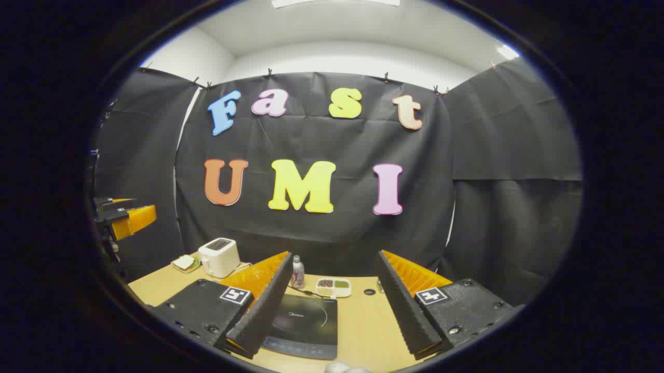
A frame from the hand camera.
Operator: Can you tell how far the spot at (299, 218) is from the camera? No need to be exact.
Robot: It's 87 cm away.
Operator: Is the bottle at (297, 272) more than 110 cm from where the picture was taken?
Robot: no
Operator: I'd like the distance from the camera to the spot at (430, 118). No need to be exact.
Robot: Somewhere near 85 cm.
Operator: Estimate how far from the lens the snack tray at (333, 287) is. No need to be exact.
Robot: Around 63 cm.
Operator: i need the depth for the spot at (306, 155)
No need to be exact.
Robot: Roughly 89 cm.
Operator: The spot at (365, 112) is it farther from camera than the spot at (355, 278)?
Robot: yes
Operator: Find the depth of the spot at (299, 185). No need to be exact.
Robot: It's about 88 cm away.
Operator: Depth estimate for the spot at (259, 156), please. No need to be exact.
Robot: That's 88 cm.
